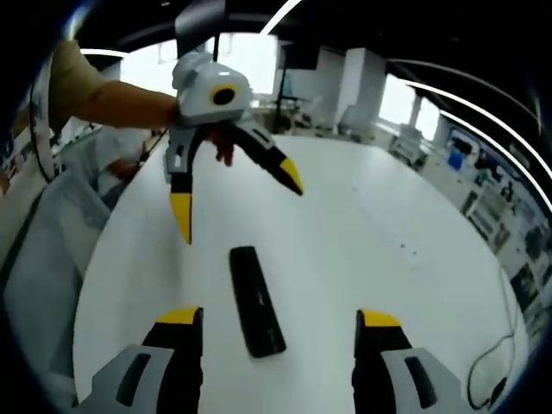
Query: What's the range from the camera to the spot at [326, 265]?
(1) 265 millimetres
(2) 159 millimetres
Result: 1
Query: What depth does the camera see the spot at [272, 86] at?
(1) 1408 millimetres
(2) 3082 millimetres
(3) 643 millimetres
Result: 2
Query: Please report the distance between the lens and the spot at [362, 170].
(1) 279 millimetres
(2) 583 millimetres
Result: 2
